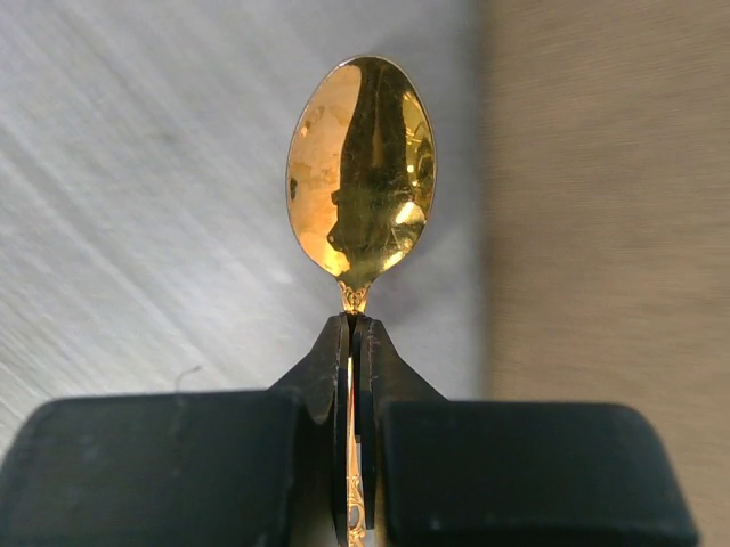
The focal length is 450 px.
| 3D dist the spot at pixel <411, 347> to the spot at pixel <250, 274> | 6.8 cm |
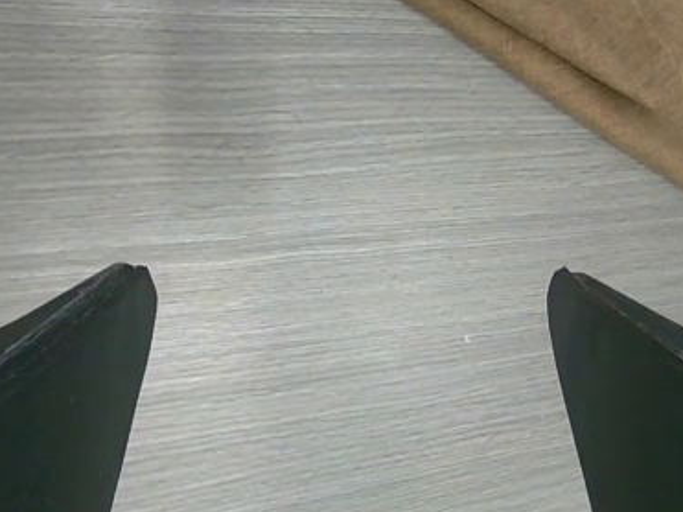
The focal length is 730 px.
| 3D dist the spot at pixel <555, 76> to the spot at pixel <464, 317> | 12.6 cm |
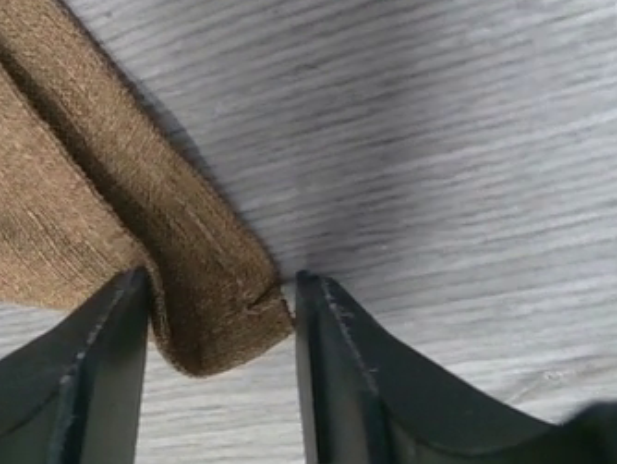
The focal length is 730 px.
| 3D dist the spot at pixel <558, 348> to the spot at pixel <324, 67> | 7.4 cm |
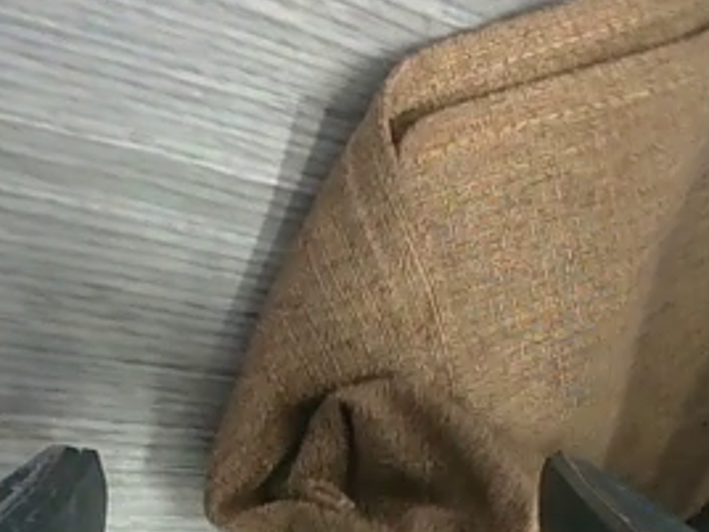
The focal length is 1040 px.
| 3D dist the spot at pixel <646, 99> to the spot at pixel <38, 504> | 15.1 cm |
